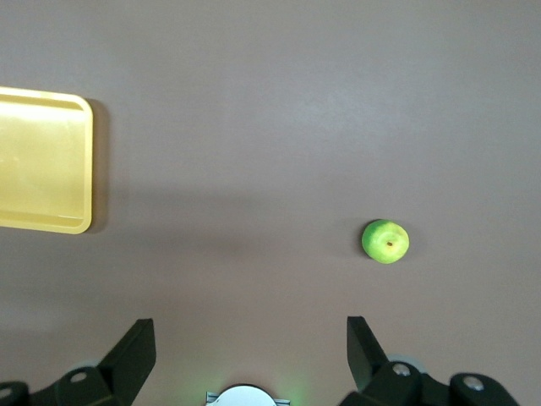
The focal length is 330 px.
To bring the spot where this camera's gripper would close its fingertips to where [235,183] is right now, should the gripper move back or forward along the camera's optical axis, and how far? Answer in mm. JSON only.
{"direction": "forward", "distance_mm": 473}

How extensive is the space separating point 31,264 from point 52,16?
1.600 feet

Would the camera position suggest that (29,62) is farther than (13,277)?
No

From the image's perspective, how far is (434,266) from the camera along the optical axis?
65.5 cm

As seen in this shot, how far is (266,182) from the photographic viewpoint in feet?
2.081

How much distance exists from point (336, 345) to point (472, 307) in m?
0.289

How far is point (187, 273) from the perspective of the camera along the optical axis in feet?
2.206

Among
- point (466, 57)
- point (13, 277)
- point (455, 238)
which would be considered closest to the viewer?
point (466, 57)

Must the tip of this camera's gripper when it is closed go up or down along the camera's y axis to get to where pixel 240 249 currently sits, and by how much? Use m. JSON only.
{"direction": "down", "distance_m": 0.030}

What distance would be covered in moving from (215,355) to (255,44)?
0.635m

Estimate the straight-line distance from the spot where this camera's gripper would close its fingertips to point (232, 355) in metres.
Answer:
0.607

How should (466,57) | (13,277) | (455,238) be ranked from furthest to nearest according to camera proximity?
(13,277), (455,238), (466,57)

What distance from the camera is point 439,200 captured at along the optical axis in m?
0.630

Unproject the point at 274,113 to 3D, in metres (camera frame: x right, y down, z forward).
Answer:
(0.003, -0.169, 0.611)

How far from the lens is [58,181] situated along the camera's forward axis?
25.30 inches

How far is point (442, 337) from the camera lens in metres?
0.682

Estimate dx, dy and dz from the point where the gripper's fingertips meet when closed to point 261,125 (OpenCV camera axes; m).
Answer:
(-0.009, -0.208, 0.451)

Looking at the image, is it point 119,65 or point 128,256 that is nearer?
point 119,65

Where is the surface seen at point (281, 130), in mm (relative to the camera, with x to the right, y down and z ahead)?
(18, -139, 616)

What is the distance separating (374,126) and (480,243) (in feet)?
1.035

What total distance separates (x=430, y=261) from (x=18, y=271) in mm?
854

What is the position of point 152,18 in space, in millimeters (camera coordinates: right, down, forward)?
(-217, -337, 587)

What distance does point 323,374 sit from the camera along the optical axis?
0.706m

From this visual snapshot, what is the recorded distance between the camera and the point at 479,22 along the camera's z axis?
57.1cm

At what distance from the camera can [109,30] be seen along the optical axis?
59.3cm

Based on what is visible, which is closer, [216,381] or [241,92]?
[241,92]

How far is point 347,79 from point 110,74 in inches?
17.32
